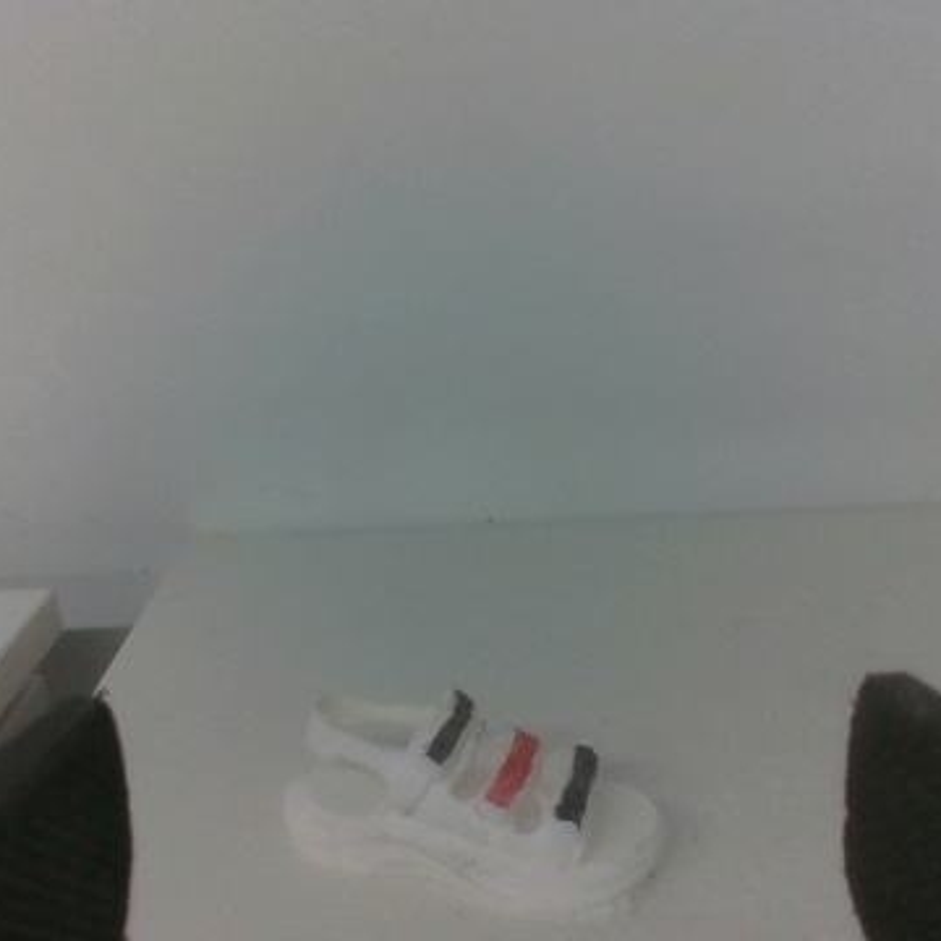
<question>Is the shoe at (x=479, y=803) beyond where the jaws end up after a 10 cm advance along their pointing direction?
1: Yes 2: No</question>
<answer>1</answer>
